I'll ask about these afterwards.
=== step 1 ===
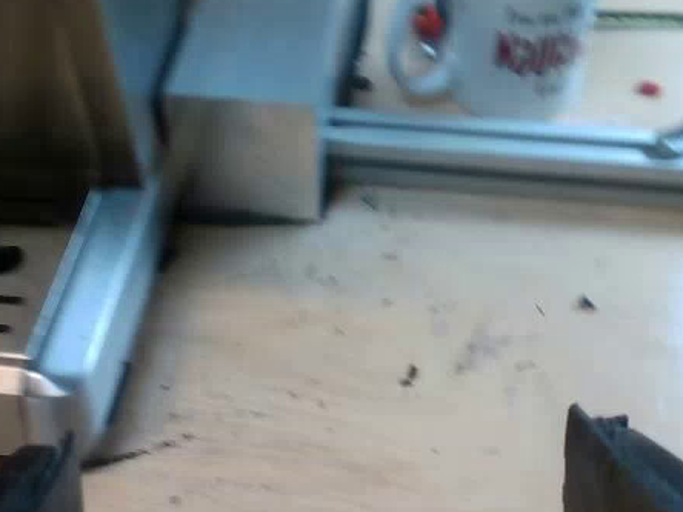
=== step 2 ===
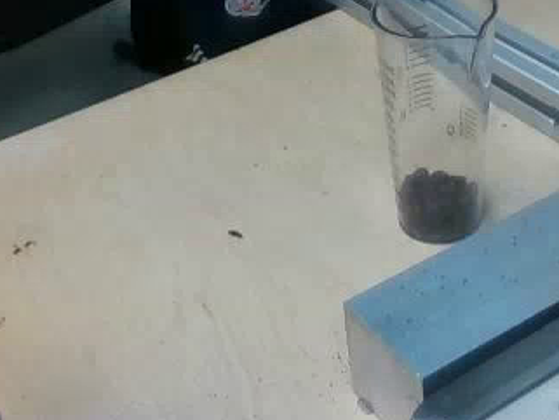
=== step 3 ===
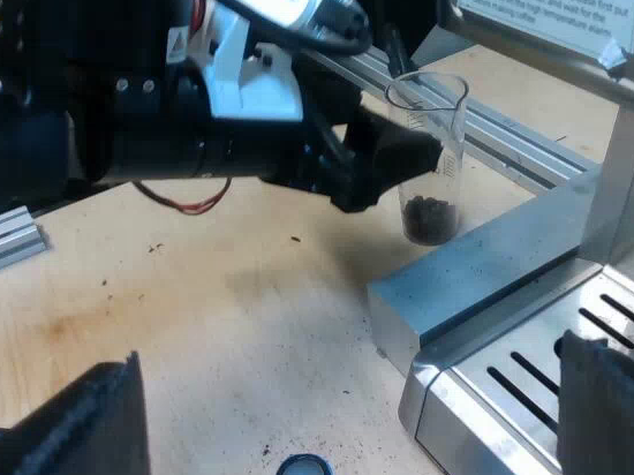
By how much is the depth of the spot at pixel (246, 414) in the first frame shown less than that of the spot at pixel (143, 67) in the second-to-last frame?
168.0 cm.
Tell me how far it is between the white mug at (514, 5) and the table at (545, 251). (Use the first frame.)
13.3 cm.
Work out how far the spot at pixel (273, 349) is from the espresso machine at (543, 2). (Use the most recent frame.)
29.4 cm.
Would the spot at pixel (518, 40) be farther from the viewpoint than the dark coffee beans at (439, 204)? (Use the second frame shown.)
Yes.
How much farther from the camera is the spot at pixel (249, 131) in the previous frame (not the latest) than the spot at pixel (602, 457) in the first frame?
48.7 cm.
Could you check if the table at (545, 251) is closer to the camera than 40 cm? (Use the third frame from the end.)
No.
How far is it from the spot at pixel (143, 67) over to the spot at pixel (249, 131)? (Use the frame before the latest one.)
155.6 cm.
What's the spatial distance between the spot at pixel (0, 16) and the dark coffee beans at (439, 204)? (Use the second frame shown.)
54.3 cm.
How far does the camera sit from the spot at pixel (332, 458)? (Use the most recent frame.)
37.6 cm.
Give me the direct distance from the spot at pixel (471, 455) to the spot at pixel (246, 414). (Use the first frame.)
10.3 cm.
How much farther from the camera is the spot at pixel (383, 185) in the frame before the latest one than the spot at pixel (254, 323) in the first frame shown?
7.1 cm.
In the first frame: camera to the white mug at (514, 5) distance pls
51.3 cm.
